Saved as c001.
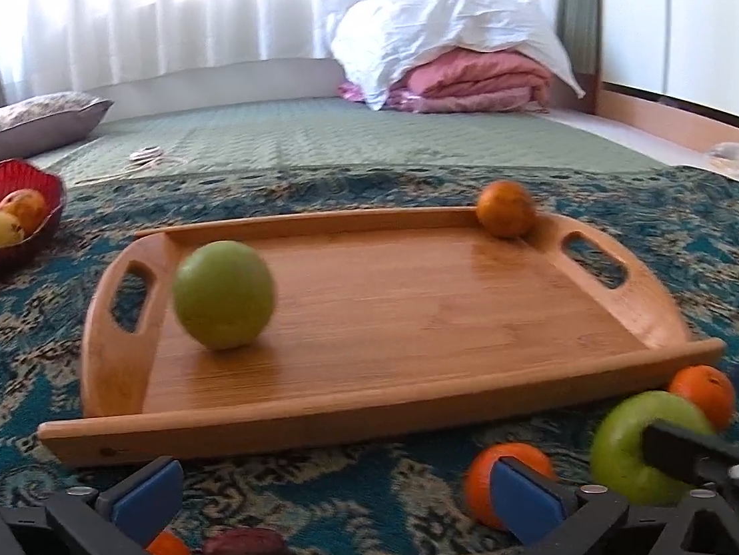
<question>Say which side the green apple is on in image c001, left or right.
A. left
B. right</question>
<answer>A</answer>
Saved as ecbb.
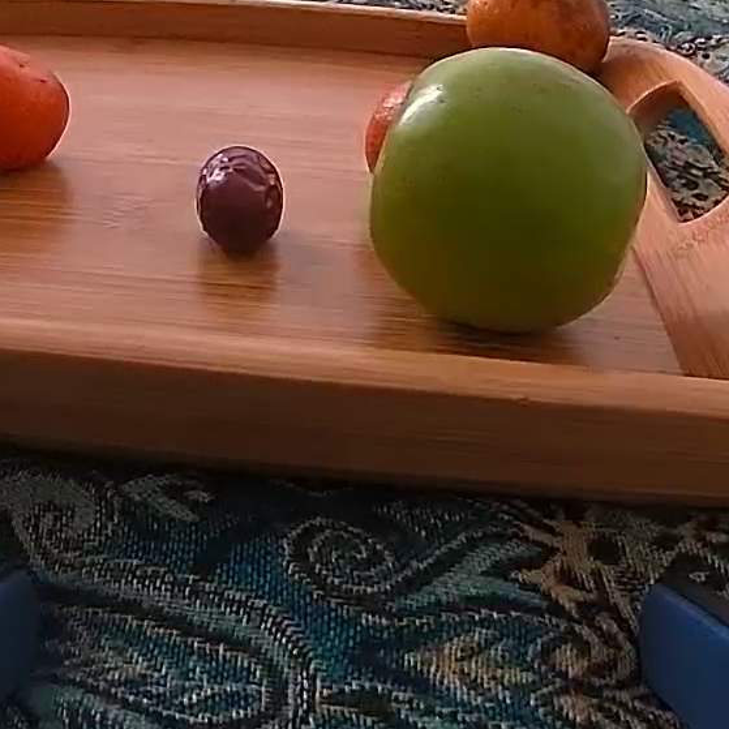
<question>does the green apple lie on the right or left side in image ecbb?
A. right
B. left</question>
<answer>A</answer>
